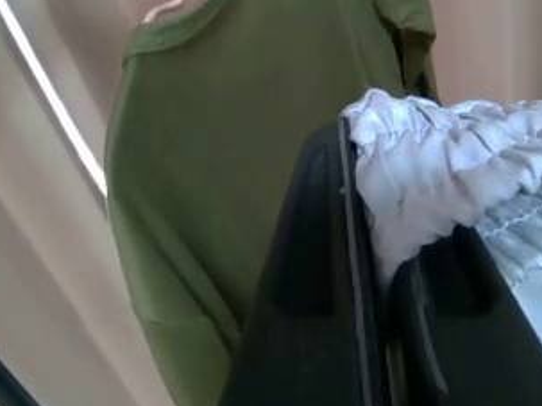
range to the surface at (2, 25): 51.1 centimetres
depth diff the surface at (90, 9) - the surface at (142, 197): 12.4 centimetres
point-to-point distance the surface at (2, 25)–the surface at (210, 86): 21.5 centimetres
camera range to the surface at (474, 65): 72.3 centimetres
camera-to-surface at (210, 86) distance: 43.0 centimetres
